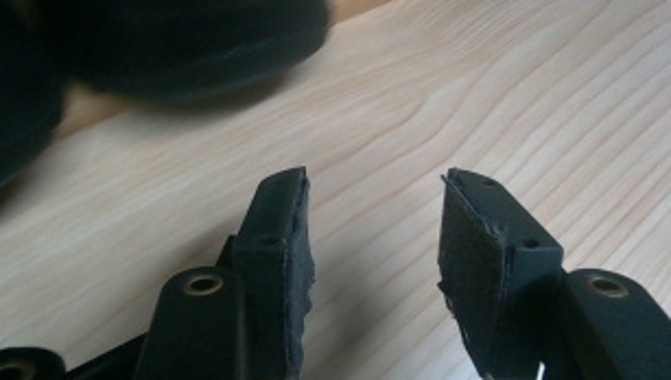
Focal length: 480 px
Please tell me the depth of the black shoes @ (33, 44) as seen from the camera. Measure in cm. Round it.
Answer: Approx. 11 cm.
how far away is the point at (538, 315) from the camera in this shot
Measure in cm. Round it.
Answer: Approx. 7 cm.
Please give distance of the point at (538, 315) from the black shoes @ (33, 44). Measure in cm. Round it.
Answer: Approx. 12 cm.
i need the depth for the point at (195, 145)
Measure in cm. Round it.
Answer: Approx. 14 cm.
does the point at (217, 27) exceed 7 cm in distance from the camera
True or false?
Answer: True.
